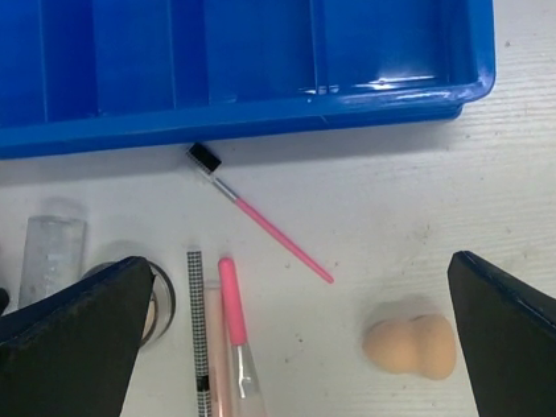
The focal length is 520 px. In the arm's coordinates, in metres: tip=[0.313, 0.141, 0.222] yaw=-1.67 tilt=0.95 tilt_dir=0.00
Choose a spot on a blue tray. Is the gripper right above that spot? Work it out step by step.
Blue tray: pixel (78, 13)
Going straight down, the gripper lands at: (353, 244)
Error right in the image ≈ -0.182 m
Error up in the image ≈ 0.159 m
Image right, in the arm's axes = (cos(yaw), sin(yaw)) = (cos(-1.67), sin(-1.67)) = (-0.099, -0.995)
Image up, in the arm's axes = (-sin(yaw), cos(yaw)) = (0.995, -0.099)
Move = error right · image right + error up · image up = -0.182 · (-0.099, -0.995) + 0.159 · (0.995, -0.099) = (0.176, 0.165) m
Target = tip + move = (0.313, 0.141) + (0.176, 0.165) = (0.489, 0.306) m
Distance to move = √(0.176² + 0.165²) = 0.241 m
Lined up (within 0.02 m)? 0.241 ≥ 0.02, so no
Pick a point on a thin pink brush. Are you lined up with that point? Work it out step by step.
Thin pink brush: pixel (201, 156)
Going straight down, the gripper lands at: (353, 244)
Error right in the image ≈ -0.102 m
Error up in the image ≈ 0.061 m
Image right, in the arm's axes = (cos(yaw), sin(yaw)) = (cos(-1.67), sin(-1.67)) = (-0.099, -0.995)
Image up, in the arm's axes = (-sin(yaw), cos(yaw)) = (0.995, -0.099)
Move = error right · image right + error up · image up = -0.102 · (-0.099, -0.995) + 0.061 · (0.995, -0.099) = (0.071, 0.095) m
Target = tip + move = (0.313, 0.141) + (0.071, 0.095) = (0.384, 0.236) m
Distance to move = √(0.071² + 0.095²) = 0.119 m
Lined up (within 0.02 m)? 0.119 ≥ 0.02, so no
